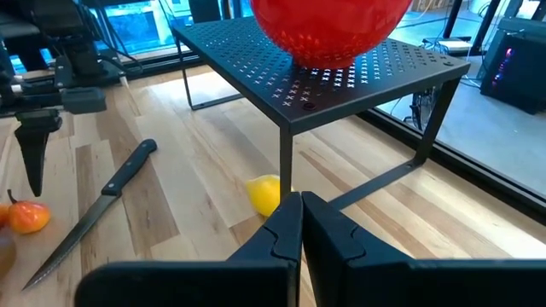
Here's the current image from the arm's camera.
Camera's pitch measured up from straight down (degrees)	53 degrees
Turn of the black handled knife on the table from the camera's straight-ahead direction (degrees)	12 degrees
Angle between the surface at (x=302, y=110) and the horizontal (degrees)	1 degree
